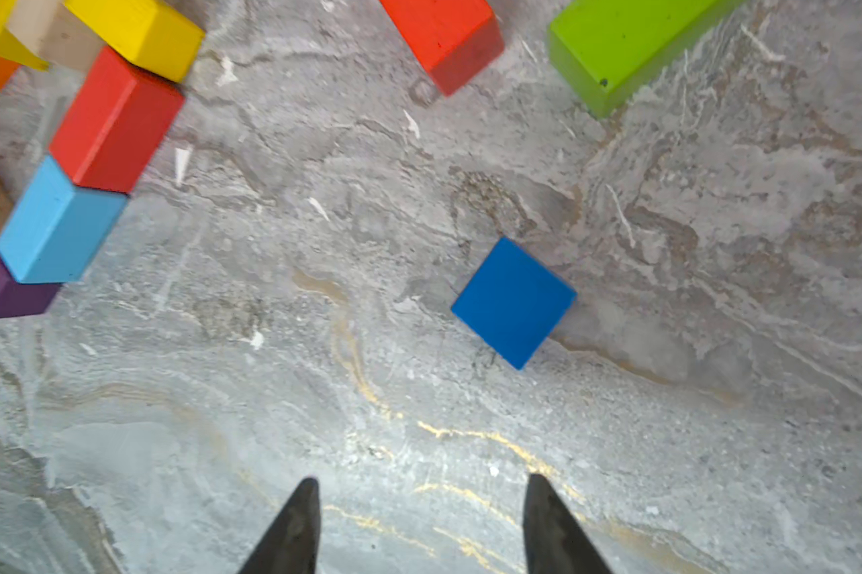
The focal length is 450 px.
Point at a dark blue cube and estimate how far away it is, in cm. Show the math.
Pixel: (513, 301)
Edges: (474, 273), (550, 333)
Apparent size = √((550 - 474)² + (333 - 273)²) = 97 px
True size ≈ 3.0 cm
Distance from the camera = focal length × true size / apparent size = 450 × 3.0 / 97 = 13.9 cm
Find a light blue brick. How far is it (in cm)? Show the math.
Pixel: (58, 223)
Edges: (24, 283), (81, 187)
Apparent size = √((81 - 24)² + (283 - 187)²) = 112 px
True size ≈ 5.7 cm
Distance from the camera = focal length × true size / apparent size = 450 × 5.7 / 112 = 22.9 cm
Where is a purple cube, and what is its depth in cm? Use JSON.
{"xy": [5, 286], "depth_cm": 22.8}
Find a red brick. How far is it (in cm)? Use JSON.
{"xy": [117, 119], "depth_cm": 20.9}
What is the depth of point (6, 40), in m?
0.239
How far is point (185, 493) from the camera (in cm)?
22.3
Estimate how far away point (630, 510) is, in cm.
16.0
